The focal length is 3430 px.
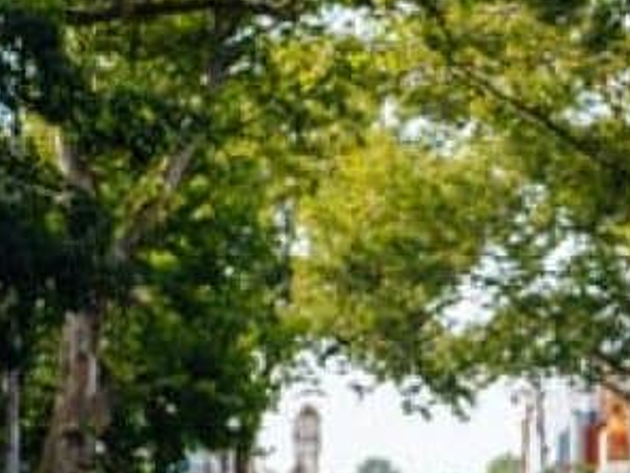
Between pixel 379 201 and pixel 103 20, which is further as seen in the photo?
pixel 379 201

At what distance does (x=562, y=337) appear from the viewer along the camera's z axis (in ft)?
229

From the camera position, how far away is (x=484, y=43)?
37780 mm

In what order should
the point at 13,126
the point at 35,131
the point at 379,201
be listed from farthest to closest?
the point at 379,201, the point at 35,131, the point at 13,126

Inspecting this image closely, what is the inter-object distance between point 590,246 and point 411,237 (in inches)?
146

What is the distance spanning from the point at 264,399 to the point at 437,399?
7.76 m

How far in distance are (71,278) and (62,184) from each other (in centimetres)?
170

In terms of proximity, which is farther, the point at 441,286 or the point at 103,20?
the point at 441,286

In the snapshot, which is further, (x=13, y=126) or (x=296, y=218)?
(x=296, y=218)

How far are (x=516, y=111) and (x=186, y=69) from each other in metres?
5.90

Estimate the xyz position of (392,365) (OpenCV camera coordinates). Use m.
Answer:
(1.64, 2.72, 72.56)

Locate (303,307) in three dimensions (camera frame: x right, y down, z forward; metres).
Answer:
(-0.25, 1.52, 73.22)

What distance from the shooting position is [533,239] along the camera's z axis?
70540 millimetres

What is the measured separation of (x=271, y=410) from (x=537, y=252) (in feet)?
22.0

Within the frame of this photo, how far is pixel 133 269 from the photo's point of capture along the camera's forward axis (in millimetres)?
33484

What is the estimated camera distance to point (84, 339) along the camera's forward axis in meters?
50.9

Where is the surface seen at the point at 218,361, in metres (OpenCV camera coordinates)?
(-1.79, 2.30, 63.52)

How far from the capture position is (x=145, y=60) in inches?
1617

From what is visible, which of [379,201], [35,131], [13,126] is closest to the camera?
[13,126]

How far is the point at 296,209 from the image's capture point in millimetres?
73029

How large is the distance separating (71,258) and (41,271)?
0.27m

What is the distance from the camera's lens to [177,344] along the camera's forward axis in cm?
6271

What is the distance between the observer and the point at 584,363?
71436 millimetres
